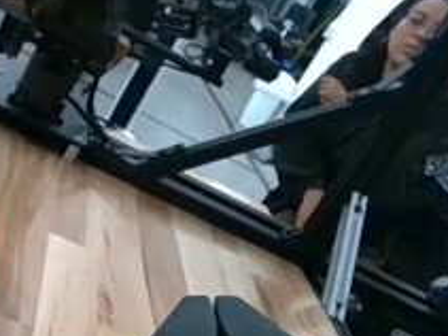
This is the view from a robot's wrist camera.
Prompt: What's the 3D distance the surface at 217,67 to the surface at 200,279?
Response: ~54.8 inches.

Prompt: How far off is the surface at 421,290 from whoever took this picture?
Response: ~37.1 inches.

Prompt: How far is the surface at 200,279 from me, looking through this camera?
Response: ~25.3 inches.

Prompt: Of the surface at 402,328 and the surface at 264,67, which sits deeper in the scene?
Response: The surface at 264,67.

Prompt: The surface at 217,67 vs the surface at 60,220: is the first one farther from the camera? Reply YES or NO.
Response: YES.

